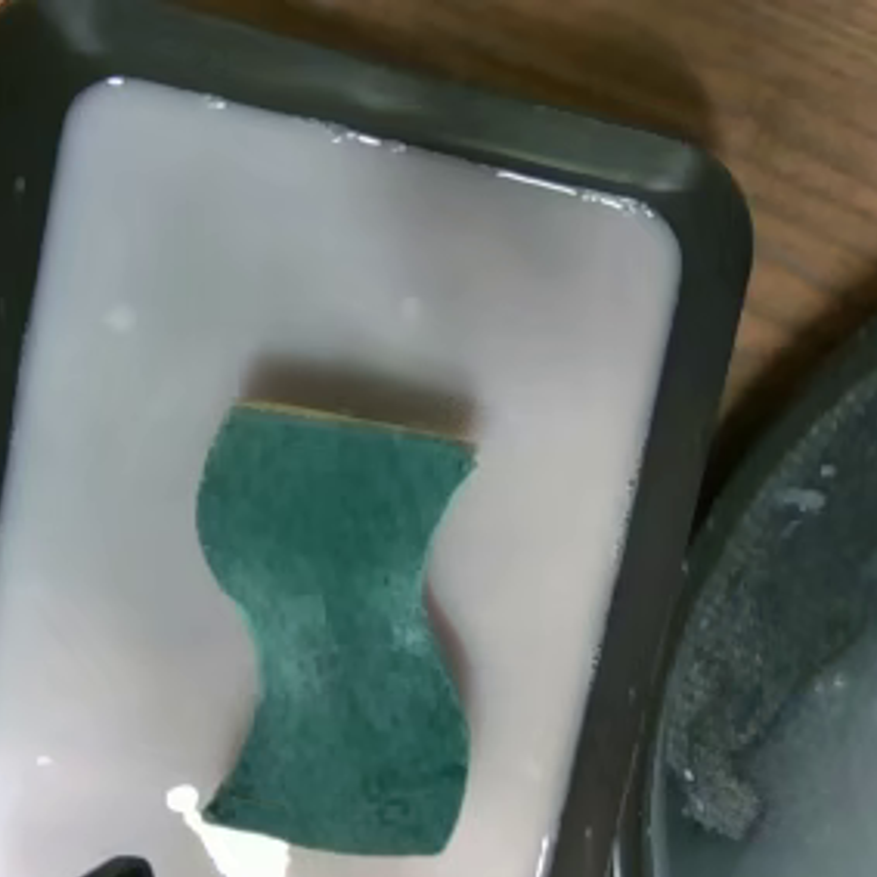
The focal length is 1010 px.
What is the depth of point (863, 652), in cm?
30.9
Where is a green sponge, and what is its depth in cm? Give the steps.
Pixel: (323, 497)
Edge pixels: (330, 850), (335, 419)
Apparent size = √((335 − 330)² + (850 − 419)²) = 431 px
Physical size ≈ 11.3 cm
Distance from the camera = focal length × physical size / apparent size = 1010 × 11.3 / 431 = 26.5 cm
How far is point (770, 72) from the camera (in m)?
0.286
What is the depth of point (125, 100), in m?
0.261
